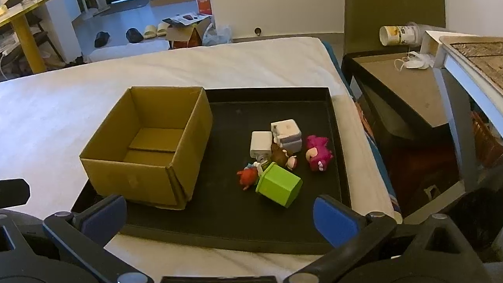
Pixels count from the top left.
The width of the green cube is 6 cm.
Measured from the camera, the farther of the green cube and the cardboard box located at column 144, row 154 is the cardboard box.
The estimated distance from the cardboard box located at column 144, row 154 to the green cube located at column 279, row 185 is 25 cm.
